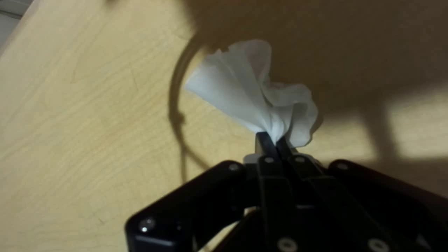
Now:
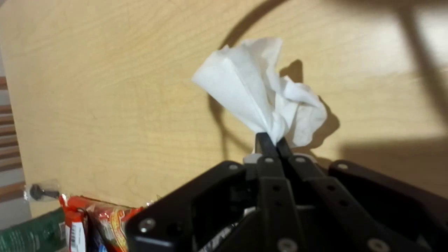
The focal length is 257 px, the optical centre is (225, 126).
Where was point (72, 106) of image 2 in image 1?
[66, 215]
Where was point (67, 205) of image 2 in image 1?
out of view
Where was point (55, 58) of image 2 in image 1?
[35, 159]
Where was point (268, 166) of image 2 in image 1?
on the gripper
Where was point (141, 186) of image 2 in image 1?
out of view
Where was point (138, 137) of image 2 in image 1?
hidden
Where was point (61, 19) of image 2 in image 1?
[39, 110]
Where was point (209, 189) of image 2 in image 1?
on the gripper
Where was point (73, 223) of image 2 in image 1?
out of view
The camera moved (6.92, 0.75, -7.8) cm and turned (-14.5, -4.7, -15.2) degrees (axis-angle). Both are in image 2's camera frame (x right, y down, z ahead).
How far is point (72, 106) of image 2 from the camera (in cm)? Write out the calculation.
In image 1: (66, 215)
Lens distortion: small
With the camera's turn undone = (66, 215) rotated by (14.5, 4.7, 15.2) degrees = (90, 107)
Shift in x = 90 - 72 = 18 px
Pixels from centre = 90 - 225 = -135 px
Depth = (focal length * move right - pixels from centre * move ahead) / shift = (257 * 6.92 - (-135) * (-7.8)) / 18 = (1778.44 - 1053) / 18 = 725.44 / 18 = 40.3 cm
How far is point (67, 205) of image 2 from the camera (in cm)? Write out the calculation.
In image 1: out of view, so can't triangulate
Depth by eye ≈ 42.6 cm
